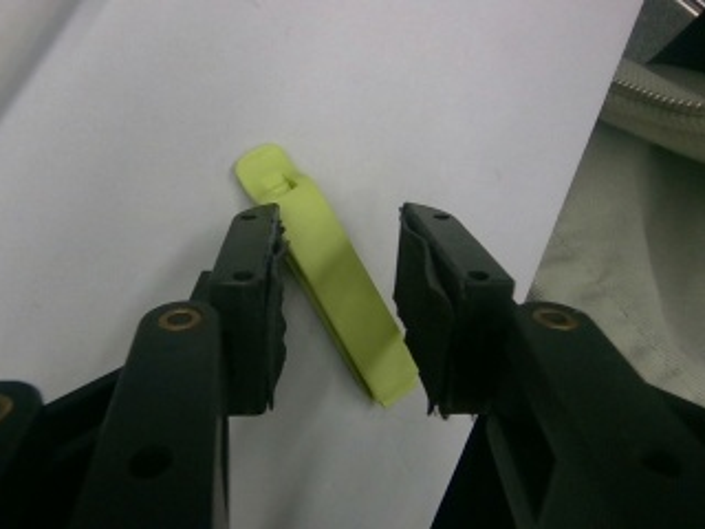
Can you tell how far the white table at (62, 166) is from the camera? 9.9cm
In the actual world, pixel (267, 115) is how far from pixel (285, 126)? 0.5cm
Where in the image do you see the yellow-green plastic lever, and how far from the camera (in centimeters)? (333, 292), 11.1cm
